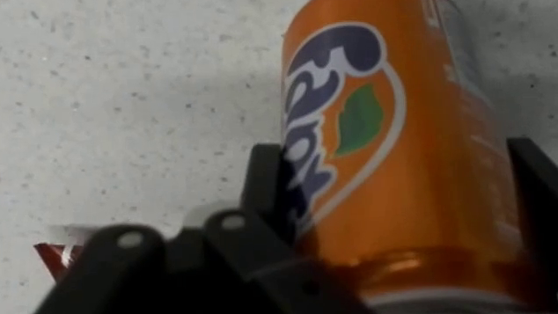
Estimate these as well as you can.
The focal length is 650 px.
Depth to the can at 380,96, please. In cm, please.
14.3 centimetres
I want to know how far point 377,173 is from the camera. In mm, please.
131 millimetres
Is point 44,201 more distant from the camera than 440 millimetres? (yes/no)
No
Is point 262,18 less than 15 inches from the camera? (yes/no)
Yes
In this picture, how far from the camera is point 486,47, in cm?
18.5 centimetres
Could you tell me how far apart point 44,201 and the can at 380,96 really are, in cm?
15.4 centimetres
